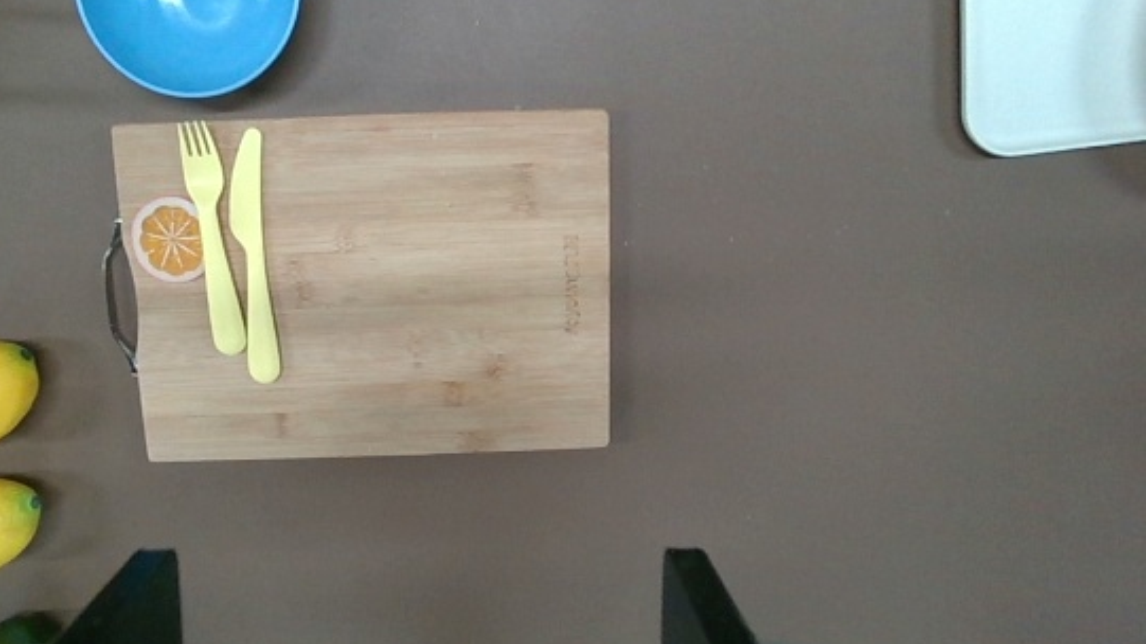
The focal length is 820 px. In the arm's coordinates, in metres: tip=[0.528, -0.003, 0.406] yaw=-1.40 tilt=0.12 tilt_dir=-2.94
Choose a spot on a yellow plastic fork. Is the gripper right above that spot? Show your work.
Yellow plastic fork: pixel (202, 164)
Spot straight below the gripper: (456, 226)
Offset right in the image: about -0.166 m
Offset up in the image: about 0.045 m
Image right, in the arm's axes = (cos(yaw), sin(yaw)) = (cos(-1.40), sin(-1.40)) = (0.170, -0.985)
Image up, in the arm's axes = (-sin(yaw), cos(yaw)) = (0.985, 0.170)
Move = offset right * image right + offset up * image up = -0.166 * (0.170, -0.985) + 0.045 * (0.985, 0.170) = (0.016, 0.171) m
Goal = tip + move = (0.528, -0.003) + (0.016, 0.171) = (0.544, 0.168) m
Length of the move = sqrt(0.016^2 + 0.171^2) = 0.172 m
Lined up (within 0.02 m)? 0.172 >= 0.02, so no
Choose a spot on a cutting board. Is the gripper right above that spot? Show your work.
Cutting board: pixel (437, 242)
Spot straight below the gripper: (456, 226)
Offset right in the image: about -0.013 m
Offset up in the image: about -0.011 m
Image right, in the arm's axes = (cos(yaw), sin(yaw)) = (cos(-1.40), sin(-1.40)) = (0.170, -0.985)
Image up, in the arm's axes = (-sin(yaw), cos(yaw)) = (0.985, 0.170)
Move = offset right * image right + offset up * image up = -0.013 * (0.170, -0.985) + (-0.011) * (0.985, 0.170) = (-0.013, 0.011) m
Goal = tip + move = (0.528, -0.003) + (-0.013, 0.011) = (0.515, 0.008) m
Length of the move = sqrt((-0.013)^2 + 0.011^2) = 0.017 m
Lined up (within 0.02 m)? 0.017 < 0.02, so yes
